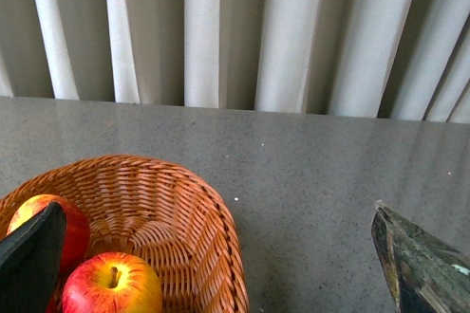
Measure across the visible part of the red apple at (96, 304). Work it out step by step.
Real span ≈ 7.0 cm
Edges: (62, 304), (161, 304)
Span in the image = 161 - 62 = 99 px
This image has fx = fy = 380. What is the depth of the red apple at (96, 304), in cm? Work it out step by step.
Depth = focal length · real span / span in the image = 380 · 7.0 / 99 = 26.9 cm
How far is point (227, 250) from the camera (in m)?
0.308
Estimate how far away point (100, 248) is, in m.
0.382
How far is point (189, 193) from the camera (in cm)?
38.8
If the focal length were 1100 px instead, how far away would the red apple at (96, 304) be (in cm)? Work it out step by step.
Depth = focal length · real span / span in the image = 1100 · 7.0 / 99 = 77.8 cm
